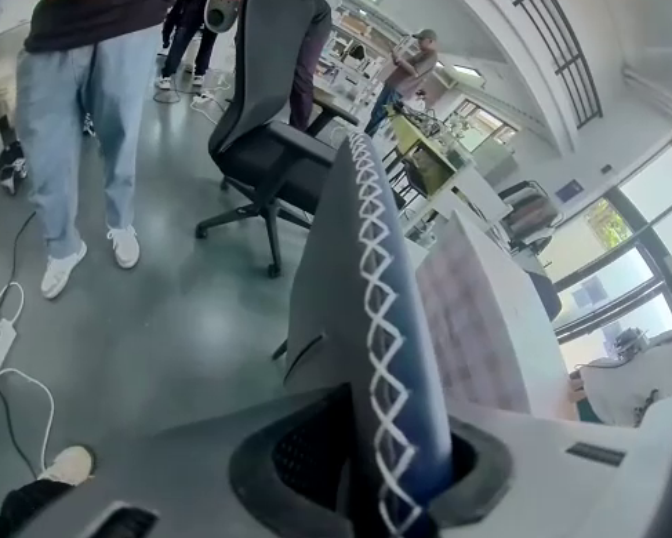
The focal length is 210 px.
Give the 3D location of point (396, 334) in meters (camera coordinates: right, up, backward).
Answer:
(0.023, -0.025, -0.075)

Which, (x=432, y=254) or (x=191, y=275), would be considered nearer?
(x=432, y=254)

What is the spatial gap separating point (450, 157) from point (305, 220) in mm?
1052

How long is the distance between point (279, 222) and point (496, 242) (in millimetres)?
2847

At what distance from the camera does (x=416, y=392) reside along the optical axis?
0.062 meters

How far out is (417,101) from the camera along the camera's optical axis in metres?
3.534

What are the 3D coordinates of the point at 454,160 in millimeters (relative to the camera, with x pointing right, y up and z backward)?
(767, 752, -1195)

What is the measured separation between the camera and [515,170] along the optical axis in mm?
3126

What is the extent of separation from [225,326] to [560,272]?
426.9 centimetres

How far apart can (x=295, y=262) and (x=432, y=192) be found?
1.165 m

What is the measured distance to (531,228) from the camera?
7.949 feet

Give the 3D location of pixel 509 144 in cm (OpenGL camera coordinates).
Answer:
(365.6, 289.2, -332.0)

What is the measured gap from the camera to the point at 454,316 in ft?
1.276

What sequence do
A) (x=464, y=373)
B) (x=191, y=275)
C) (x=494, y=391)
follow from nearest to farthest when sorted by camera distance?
(x=494, y=391)
(x=464, y=373)
(x=191, y=275)

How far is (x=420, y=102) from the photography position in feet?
11.643

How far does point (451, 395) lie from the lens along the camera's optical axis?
1.099 ft

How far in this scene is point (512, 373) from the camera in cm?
24.7

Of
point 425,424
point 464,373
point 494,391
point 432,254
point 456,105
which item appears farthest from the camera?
point 456,105

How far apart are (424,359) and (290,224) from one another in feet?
4.075

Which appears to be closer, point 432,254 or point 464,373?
point 464,373

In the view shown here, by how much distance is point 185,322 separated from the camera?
0.705 metres

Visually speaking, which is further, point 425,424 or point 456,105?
point 456,105

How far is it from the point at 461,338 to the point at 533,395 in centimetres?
17.4
